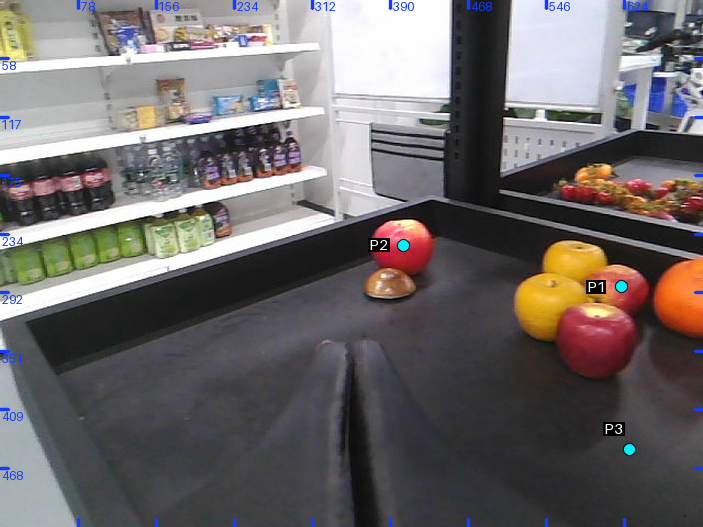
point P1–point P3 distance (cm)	24.5
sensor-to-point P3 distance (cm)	49.0
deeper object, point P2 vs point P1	point P2
